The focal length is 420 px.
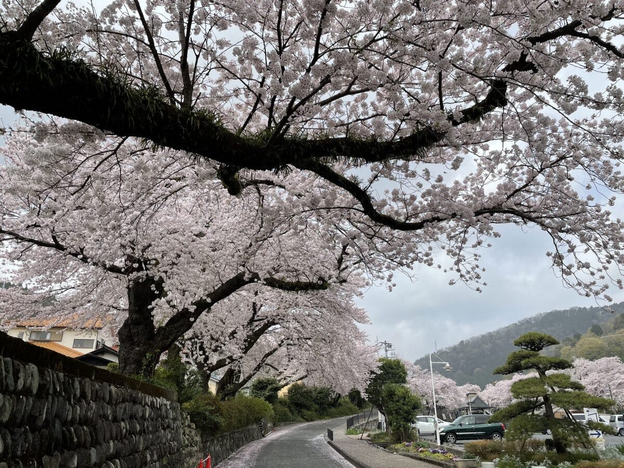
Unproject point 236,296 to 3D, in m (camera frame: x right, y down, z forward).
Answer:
(-2.93, 2.44, 16.36)

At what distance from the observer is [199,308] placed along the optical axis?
34.1 ft

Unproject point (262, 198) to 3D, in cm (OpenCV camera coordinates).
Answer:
(-100, -73, 859)

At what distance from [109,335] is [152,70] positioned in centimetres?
2174

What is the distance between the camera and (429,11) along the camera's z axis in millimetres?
5242

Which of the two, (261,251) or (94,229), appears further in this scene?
(261,251)

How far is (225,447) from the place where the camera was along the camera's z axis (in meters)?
15.0

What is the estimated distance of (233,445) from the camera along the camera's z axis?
16.8 meters

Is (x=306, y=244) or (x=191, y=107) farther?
(x=306, y=244)

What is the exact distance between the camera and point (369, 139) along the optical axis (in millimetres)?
5477

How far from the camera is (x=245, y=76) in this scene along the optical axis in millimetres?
6320

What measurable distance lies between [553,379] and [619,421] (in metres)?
24.8

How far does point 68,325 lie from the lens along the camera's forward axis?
55.9ft

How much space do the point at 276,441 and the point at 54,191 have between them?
18827 mm

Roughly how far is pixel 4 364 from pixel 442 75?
574 cm

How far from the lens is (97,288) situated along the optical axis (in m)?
14.4

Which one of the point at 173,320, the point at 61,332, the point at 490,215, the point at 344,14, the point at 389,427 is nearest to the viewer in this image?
the point at 344,14

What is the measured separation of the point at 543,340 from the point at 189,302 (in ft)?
31.5

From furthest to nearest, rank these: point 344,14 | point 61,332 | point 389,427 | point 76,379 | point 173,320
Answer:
point 61,332, point 389,427, point 173,320, point 344,14, point 76,379

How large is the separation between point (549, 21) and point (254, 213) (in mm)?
7454

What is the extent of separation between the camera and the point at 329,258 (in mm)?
12719

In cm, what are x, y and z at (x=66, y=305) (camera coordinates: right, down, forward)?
(-832, 242, 1421)

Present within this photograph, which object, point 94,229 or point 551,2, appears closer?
point 551,2
